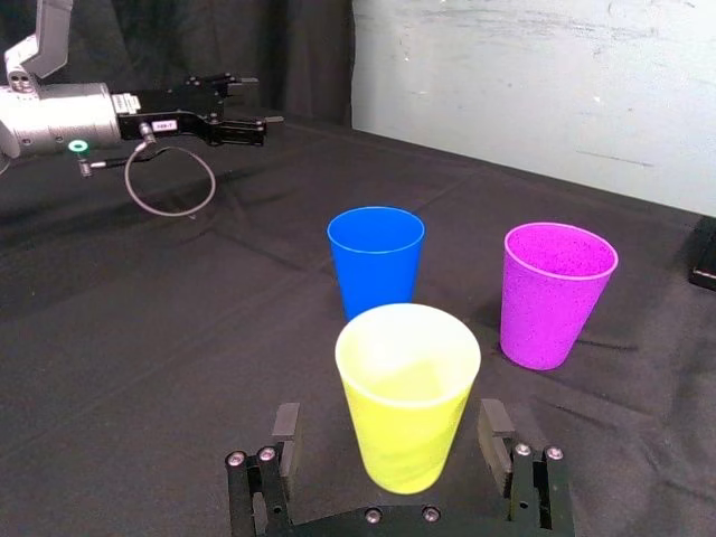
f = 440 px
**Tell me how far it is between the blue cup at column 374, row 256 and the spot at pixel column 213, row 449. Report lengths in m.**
0.144 m

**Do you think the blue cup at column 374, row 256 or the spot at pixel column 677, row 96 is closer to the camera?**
the blue cup at column 374, row 256

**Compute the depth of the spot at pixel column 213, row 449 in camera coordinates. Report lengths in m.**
0.249 m

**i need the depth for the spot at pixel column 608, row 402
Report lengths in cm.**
26.8 cm

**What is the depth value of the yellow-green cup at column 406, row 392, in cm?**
23.7 cm

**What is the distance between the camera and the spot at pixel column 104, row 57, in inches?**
29.1 in

